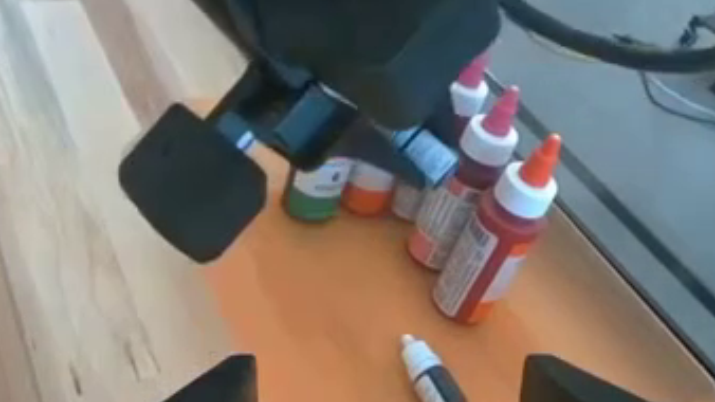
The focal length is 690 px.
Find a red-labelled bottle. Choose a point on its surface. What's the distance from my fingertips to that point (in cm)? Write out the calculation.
Where the fingertips would meet: at (391, 380), depth ≈ 10.9 cm
Red-labelled bottle: at (508, 218), depth ≈ 33.9 cm
Forward = object depth − fingertip depth = 33.9 − 10.9 = 23.0 cm
Right of the fingertips ≈ 8.0 cm
Down from the fingertips ≈ -4.0 cm
Straight-line distance = √(forward² + right² + down²) = √(23.0² + 8.0² + (-4.0)²) = 24.7 cm
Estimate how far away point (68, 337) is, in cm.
32.5
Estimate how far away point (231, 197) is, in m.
0.228
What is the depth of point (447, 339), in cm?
38.1
